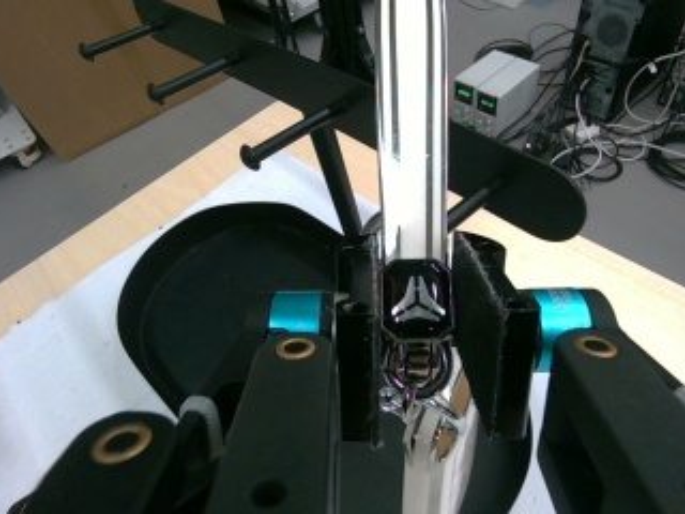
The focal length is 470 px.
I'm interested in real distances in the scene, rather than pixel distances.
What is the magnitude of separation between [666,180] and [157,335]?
1306mm

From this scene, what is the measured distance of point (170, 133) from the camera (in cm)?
168.5

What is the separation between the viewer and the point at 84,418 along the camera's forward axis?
31.1 cm

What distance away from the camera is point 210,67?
0.634 ft

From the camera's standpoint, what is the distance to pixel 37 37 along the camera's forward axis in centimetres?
139.9

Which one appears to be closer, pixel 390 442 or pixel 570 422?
pixel 570 422

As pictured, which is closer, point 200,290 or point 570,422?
point 570,422

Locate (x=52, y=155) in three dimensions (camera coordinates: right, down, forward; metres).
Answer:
(-1.028, -0.362, 1.702)

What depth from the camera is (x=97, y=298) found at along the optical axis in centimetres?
37.4

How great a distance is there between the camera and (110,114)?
5.427 ft

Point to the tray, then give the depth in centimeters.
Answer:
(180,281), 36.7 centimeters

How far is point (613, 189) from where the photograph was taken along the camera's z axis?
3.866 feet

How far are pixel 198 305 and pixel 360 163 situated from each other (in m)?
0.199

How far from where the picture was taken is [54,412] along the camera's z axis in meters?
0.318

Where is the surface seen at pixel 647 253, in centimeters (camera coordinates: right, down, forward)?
(71.5, -0.8, 104.6)

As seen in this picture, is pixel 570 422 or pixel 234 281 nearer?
pixel 570 422

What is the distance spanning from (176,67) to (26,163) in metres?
0.605

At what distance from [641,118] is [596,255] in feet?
4.058
